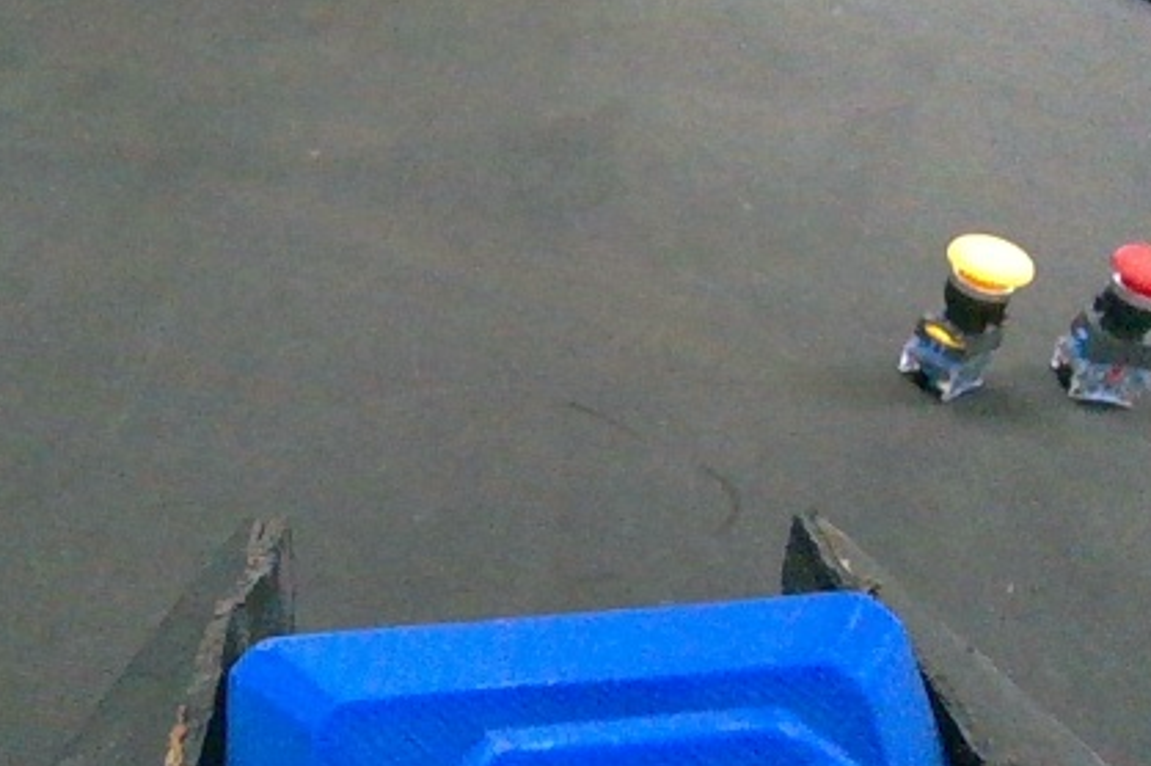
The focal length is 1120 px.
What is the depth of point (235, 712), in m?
0.072
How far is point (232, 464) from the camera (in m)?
0.495
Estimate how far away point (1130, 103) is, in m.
0.939
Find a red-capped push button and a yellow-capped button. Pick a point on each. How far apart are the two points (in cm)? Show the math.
Red-capped push button: at (1146, 271), depth ≈ 53.6 cm
Yellow-capped button: at (987, 263), depth ≈ 52.8 cm
Gap across the image ≈ 8.2 cm
Depth gap = 53.6 - 52.8 = 0.8 cm
Straight-line distance = sqrt(gap across the image^2 + depth gap^2) = sqrt(8.2^2 + 0.8^2) = 8.2 cm
